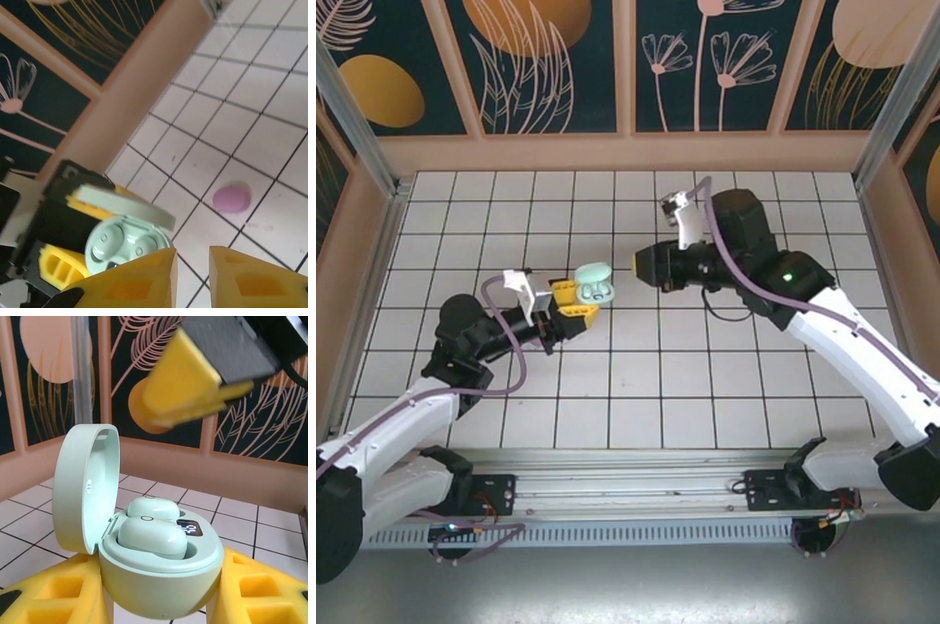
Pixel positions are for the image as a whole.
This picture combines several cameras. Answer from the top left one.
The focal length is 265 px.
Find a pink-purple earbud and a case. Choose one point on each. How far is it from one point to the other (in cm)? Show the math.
Pink-purple earbud: pixel (231, 198), depth ≈ 43.9 cm
Case: pixel (121, 245), depth ≈ 15.5 cm
Gap across the image ≈ 11.3 cm
Depth gap = 43.9 − 15.5 = 28.4 cm
Straight-line distance = √(gap across the image² + depth gap²) = √(11.3² + 28.4²) = 30.6 cm
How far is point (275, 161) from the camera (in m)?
0.439
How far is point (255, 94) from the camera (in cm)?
52.6
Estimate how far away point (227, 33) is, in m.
0.662
